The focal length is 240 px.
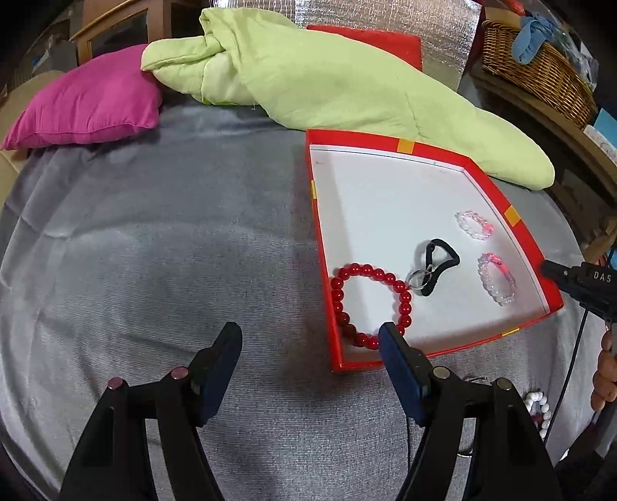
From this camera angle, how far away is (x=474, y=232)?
0.212 m

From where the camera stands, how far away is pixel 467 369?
137mm

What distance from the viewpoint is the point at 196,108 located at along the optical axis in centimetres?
30.9

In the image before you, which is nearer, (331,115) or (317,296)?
(317,296)

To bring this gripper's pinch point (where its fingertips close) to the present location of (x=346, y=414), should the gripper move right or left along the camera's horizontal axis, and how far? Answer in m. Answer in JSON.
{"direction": "right", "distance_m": 0.023}

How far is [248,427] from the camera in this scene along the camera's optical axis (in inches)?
4.43

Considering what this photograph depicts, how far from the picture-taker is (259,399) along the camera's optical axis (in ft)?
0.403

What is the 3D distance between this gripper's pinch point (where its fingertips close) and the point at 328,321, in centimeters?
1.6

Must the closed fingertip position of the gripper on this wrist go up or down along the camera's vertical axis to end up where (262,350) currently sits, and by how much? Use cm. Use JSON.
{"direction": "down", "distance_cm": 2.0}

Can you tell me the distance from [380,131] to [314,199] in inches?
8.77

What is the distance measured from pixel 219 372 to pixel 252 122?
37.4 centimetres

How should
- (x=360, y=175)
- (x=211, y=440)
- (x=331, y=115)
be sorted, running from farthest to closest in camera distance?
(x=331, y=115) → (x=360, y=175) → (x=211, y=440)

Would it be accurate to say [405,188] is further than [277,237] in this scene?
Yes

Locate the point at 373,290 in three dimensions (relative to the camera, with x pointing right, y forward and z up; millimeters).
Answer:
(48, 169, -19)

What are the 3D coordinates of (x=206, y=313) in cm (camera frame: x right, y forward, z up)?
(-7.1, 15.2, -3.4)

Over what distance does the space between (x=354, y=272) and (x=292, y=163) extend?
0.167 metres

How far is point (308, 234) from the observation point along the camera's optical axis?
0.660 ft

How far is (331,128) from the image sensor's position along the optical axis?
1.018ft

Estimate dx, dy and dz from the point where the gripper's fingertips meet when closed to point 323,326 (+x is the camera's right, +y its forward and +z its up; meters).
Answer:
(0.011, 0.024, -0.007)

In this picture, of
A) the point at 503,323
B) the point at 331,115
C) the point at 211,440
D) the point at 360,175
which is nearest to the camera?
the point at 211,440

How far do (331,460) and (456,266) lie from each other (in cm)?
18.6

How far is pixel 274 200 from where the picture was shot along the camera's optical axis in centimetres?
22.3

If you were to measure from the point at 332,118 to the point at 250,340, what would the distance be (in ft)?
1.032

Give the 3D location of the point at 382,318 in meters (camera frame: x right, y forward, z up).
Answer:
(0.052, 0.157, -0.037)

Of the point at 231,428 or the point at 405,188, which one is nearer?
the point at 231,428

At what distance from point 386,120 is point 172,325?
1.220ft

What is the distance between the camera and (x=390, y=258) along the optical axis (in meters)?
0.186
